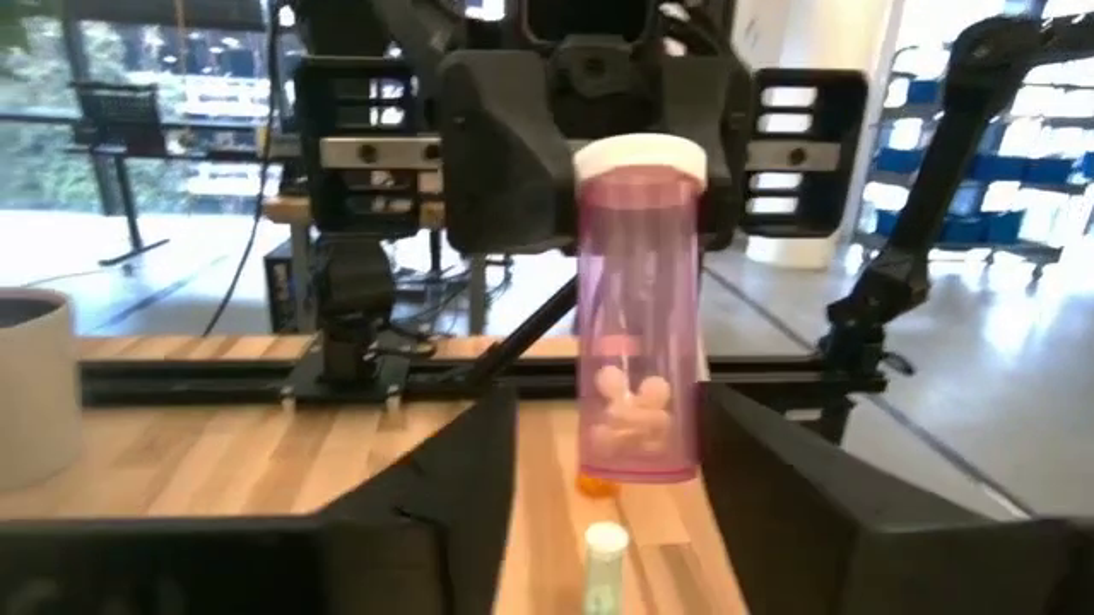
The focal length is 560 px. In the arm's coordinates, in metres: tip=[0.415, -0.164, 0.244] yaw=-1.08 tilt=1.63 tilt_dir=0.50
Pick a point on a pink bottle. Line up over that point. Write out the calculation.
Pink bottle: pixel (640, 169)
Where the gripper would land: (603, 409)
Error right in the image ≈ 0.002 m
Error up in the image ≈ 0.004 m
Image right, in the arm's axes = (cos(yaw), sin(yaw)) = (cos(-1.08), sin(-1.08)) = (0.471, -0.882)
Image up, in the arm's axes = (-sin(yaw), cos(yaw)) = (0.882, 0.471)
Move = error right × image right + error up × image up = 0.002 × (0.471, -0.882) + 0.004 × (0.882, 0.471) = (0.004, 0.000) m
New position = tip + move = (0.415, -0.164) + (0.004, 0.000) = (0.419, -0.164) m
Length of the move = √(0.004² + 0.000²) = 0.004 m
Lined up already (within 0.02 m)? 0.004 < 0.02, so yes
